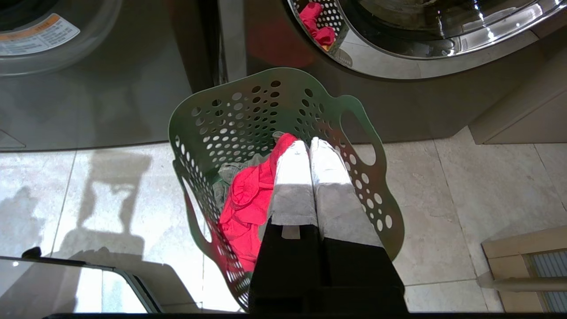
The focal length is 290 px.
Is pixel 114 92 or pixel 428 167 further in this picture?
pixel 428 167

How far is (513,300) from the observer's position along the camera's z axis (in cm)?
68.1

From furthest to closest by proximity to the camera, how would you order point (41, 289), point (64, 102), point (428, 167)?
point (428, 167) > point (64, 102) > point (41, 289)

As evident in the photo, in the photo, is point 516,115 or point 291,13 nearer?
point 291,13

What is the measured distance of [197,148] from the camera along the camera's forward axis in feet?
1.91

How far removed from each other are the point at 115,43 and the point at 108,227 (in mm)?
440

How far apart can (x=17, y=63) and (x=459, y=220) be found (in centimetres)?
105.0

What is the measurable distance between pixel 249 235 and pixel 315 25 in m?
0.39

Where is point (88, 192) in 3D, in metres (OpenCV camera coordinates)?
(-0.493, 0.080, 0.709)

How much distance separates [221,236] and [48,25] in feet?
1.46

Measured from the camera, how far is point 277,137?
69.6cm

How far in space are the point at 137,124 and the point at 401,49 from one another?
586 mm

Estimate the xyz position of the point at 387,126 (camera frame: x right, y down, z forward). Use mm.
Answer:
(275, -90, 764)

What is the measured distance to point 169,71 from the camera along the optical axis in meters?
0.55

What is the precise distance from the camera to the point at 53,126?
628 mm

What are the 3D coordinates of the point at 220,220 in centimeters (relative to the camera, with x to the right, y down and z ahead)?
(-12.9, 12.1, 57.1)

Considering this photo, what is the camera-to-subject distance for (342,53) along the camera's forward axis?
0.47 metres

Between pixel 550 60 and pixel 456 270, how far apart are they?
53.4 centimetres

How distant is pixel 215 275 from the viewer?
2.159 ft

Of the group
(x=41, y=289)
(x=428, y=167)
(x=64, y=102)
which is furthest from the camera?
(x=428, y=167)

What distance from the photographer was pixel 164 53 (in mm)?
505

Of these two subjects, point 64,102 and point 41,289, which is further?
point 64,102

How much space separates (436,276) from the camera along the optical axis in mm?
731
